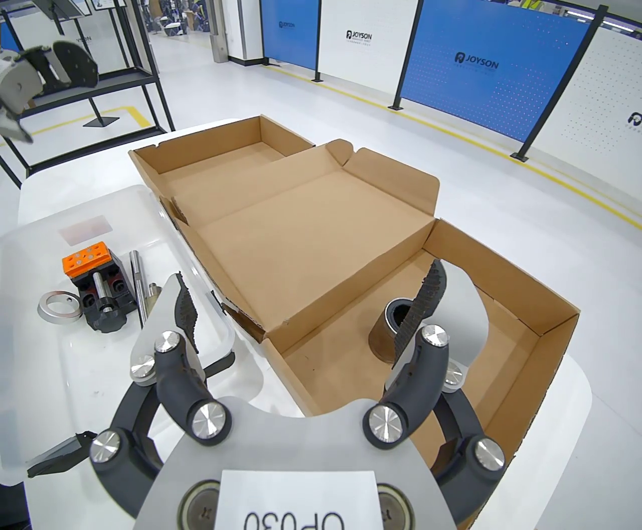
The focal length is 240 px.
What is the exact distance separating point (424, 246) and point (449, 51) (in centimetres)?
294.4

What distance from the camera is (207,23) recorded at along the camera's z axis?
4136mm

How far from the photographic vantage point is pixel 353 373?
28.1 cm

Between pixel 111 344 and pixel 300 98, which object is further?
pixel 300 98

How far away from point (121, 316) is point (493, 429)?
446 millimetres

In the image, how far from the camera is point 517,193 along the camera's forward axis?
1.725 meters

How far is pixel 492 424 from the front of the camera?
241 mm

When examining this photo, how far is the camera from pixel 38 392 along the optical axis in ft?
0.851

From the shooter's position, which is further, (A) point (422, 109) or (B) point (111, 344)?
(A) point (422, 109)

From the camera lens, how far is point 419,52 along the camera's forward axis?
2.377m

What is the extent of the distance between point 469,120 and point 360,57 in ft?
5.021

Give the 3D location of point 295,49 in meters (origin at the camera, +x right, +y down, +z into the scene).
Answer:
(-0.140, -3.079, 3.426)

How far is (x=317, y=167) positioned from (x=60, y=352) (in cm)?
47.0

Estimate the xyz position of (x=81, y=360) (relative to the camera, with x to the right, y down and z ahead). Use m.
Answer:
(-0.270, 0.123, 0.285)

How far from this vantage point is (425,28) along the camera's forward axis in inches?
87.29

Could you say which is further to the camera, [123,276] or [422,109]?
[422,109]

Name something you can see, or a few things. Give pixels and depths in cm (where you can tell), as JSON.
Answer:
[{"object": "slim polished steel rod", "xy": [137, 286], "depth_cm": 34.5}, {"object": "flat silver metal ring", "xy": [45, 307]}, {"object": "orange-topped black block", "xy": [95, 280], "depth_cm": 32.3}]

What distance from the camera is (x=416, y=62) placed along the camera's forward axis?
244.3 centimetres
